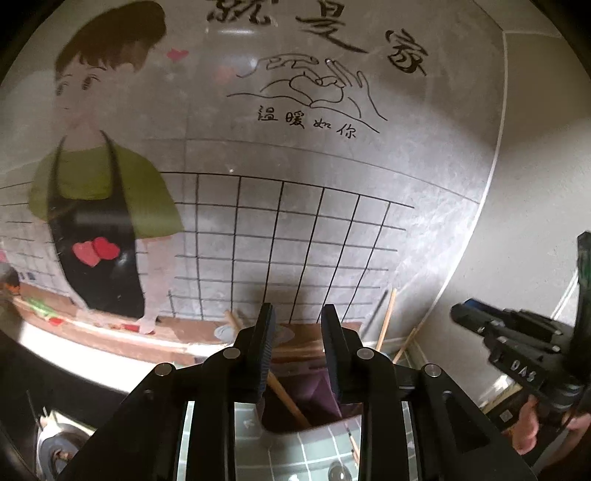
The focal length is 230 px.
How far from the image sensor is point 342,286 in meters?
0.29

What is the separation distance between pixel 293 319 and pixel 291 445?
0.20m

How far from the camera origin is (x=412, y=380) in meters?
0.07

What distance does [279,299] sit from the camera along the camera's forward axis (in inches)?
11.13

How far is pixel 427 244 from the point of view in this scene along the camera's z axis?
0.928ft

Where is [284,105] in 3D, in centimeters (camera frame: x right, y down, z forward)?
(-1.1, -12.7, 17.2)

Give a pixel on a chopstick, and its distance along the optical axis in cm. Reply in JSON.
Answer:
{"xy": [287, 399], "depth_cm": 23.5}

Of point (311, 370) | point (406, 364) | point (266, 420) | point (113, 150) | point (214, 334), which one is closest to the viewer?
point (113, 150)

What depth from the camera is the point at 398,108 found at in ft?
0.60

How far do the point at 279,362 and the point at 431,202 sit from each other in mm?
319

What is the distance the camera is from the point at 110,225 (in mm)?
191

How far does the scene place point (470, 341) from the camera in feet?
0.86

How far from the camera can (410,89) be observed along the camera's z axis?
0.17m

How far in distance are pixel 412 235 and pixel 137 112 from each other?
34.2 centimetres

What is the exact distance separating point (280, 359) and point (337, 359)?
0.29 metres

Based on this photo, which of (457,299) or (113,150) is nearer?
(113,150)

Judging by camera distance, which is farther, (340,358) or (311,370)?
(311,370)

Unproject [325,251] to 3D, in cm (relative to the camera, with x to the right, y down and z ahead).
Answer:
(3.2, 0.2, 25.8)
